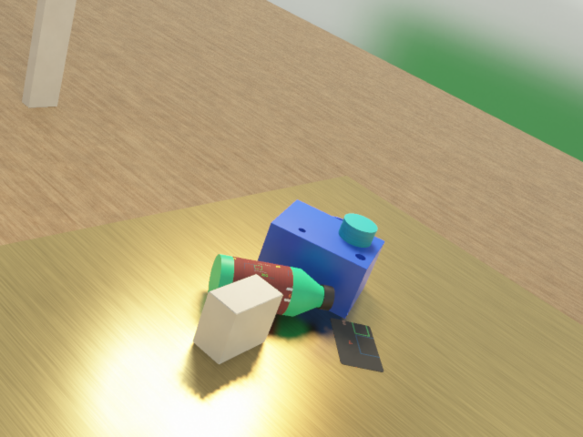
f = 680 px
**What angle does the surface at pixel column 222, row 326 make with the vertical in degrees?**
0 deg

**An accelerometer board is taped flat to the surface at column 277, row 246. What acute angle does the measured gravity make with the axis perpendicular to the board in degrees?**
90 deg

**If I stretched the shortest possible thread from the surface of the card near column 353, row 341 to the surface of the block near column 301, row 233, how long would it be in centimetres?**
0.6cm

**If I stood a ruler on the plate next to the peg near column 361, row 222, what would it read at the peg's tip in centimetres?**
2.3cm

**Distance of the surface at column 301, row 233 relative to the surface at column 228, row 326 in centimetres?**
20.3cm

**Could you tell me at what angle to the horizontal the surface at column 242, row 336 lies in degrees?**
90 deg

